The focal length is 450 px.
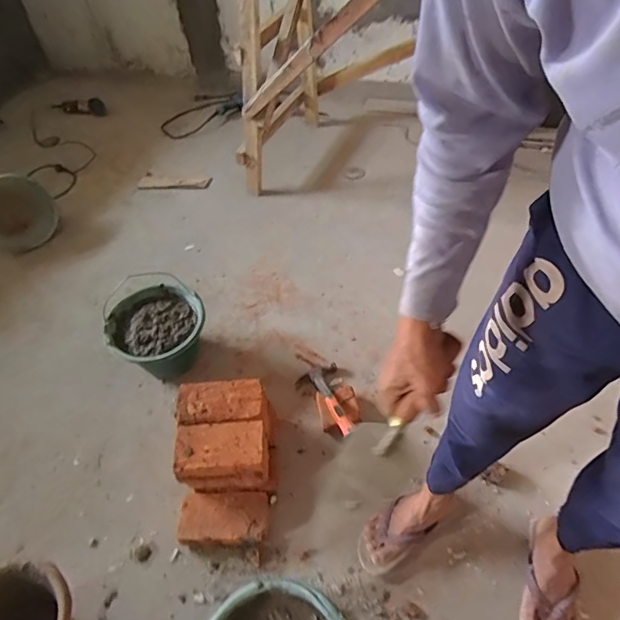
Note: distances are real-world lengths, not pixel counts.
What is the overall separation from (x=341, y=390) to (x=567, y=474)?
1.850 ft

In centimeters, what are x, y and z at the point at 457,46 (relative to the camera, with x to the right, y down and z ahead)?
(10.3, -18.3, 31.2)

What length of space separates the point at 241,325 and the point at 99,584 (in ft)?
2.341

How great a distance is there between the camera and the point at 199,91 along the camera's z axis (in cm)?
242.6

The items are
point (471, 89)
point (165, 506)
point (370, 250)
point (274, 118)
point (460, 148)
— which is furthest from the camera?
point (274, 118)

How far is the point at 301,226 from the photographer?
1.669 metres

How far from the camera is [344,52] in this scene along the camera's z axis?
2181 millimetres

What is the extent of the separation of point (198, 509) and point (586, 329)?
0.866 metres

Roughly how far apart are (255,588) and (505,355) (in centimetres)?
60.2

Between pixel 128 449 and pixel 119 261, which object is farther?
pixel 119 261

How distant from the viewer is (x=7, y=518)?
1042 mm

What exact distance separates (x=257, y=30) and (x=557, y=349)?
146.2cm

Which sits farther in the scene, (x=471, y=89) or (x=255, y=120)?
(x=255, y=120)

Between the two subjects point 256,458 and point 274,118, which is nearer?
point 256,458

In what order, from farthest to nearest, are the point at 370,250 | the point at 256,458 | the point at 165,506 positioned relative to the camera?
the point at 370,250 > the point at 165,506 > the point at 256,458

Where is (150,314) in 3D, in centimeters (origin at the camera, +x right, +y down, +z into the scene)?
(-42.9, 1.3, 122.5)

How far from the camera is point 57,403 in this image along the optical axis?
123.6 cm

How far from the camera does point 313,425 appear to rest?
117.6cm

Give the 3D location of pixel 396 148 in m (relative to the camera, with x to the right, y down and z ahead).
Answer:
(0.374, -0.694, 1.940)

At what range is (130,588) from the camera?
96.3 cm

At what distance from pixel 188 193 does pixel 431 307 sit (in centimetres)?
153.6

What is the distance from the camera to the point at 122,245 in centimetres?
160.3

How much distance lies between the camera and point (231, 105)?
2228mm
